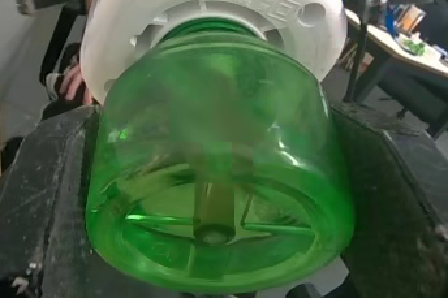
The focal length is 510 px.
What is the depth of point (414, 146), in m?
0.074
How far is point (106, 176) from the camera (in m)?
0.079
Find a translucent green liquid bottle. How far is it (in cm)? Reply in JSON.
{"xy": [219, 193], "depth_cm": 7.8}
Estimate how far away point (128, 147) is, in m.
0.080
